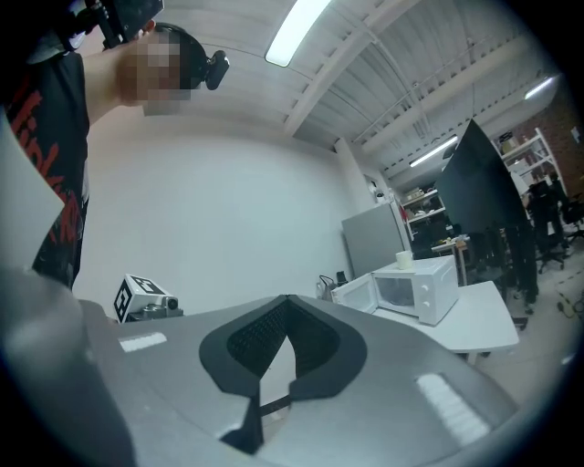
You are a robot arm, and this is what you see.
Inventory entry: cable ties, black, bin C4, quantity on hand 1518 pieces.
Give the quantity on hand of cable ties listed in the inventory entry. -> The entry lists 1518 pieces of cable ties on hand.
I'd like the distance from the camera to pixel (385, 243). Tell me briefly. -> 103.6 centimetres.
How far does the camera sit from pixel (319, 232)? Tell me briefly. -> I'd estimate 133.9 centimetres.
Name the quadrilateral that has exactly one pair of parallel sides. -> A trapezoid (trapezium)
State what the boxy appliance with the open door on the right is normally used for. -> It is normally used for heating food.
Does the camera see the cup at pixel (403, 259) at a greater distance than pixel (330, 136)? -> no
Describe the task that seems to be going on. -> A person seems to be setting up or operating a gripper near a table with a microwave on it.
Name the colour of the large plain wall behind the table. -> White
